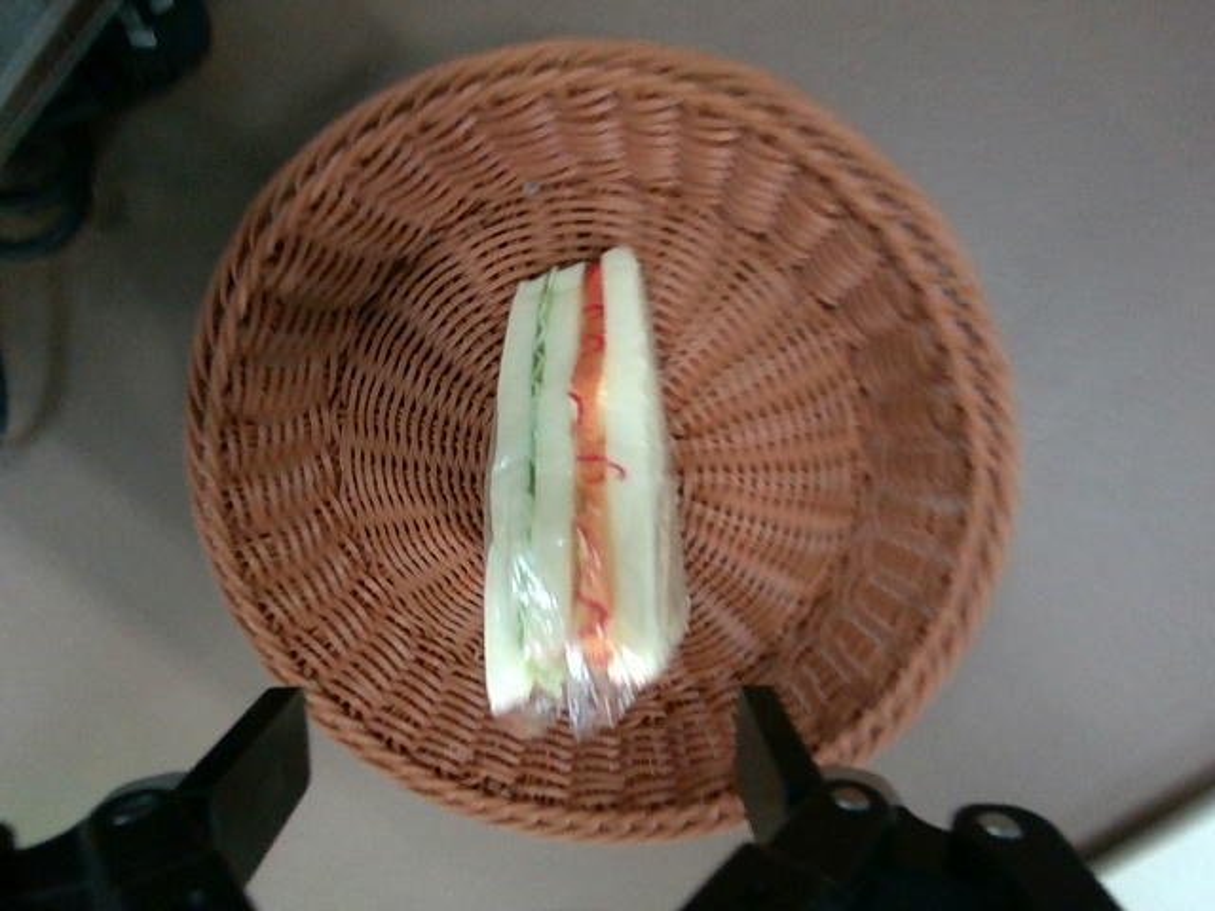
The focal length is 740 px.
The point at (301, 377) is 29 millimeters above the table.
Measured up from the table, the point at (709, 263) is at 17 millimeters.
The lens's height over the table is 299 millimeters.
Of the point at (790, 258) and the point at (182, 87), the point at (182, 87) is lower.
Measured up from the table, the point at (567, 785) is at 45 millimeters.
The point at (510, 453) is 82 millimeters above the table.
